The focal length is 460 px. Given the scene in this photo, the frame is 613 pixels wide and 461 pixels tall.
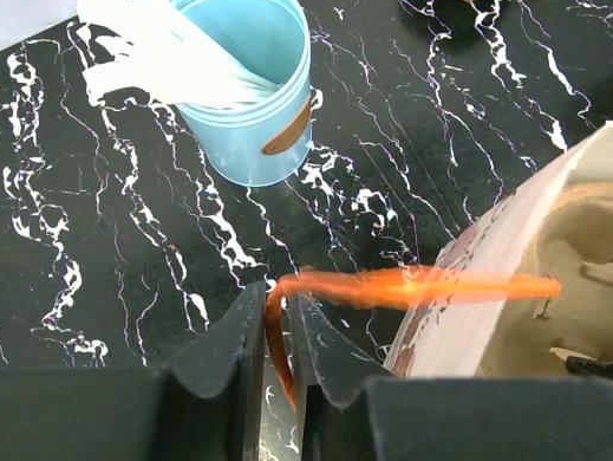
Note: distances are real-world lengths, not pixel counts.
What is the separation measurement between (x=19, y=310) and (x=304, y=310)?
0.408 meters

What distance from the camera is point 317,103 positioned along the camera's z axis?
0.455 metres

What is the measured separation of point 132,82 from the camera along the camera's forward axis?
0.234 metres

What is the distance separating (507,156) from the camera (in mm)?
440

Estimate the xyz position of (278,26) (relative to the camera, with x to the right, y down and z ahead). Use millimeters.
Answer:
(-21, -151, 342)

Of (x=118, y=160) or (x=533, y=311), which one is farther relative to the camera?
(x=118, y=160)

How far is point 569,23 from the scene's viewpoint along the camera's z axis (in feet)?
1.528

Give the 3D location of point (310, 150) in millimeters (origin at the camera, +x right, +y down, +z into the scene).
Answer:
(3, -77, 446)

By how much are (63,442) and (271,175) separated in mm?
391

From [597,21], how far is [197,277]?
0.462m

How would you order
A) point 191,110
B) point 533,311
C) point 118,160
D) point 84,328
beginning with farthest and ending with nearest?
point 118,160 > point 84,328 > point 191,110 > point 533,311

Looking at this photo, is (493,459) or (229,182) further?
(229,182)

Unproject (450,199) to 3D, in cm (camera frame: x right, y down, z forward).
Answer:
(13.3, -2.9, 43.3)

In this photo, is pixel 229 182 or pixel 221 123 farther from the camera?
pixel 229 182

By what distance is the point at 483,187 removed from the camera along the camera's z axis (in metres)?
0.435

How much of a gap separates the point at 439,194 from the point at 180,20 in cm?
27.5

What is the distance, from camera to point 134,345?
41.2 centimetres

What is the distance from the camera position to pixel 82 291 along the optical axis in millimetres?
423

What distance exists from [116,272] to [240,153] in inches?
6.98

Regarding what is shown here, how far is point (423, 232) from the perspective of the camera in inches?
16.83

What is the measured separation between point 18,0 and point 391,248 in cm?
43.1

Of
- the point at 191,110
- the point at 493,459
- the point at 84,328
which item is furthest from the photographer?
the point at 84,328

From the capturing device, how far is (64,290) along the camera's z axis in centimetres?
42.3
